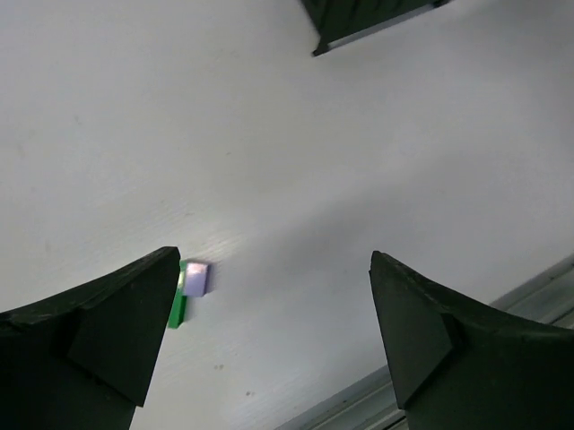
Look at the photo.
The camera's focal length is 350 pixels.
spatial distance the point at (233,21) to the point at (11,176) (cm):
28.8
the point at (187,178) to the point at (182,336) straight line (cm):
16.3
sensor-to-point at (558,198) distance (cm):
41.3
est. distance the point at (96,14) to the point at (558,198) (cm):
56.7
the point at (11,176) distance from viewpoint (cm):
35.6
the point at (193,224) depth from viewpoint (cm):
36.9
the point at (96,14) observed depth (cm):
38.1
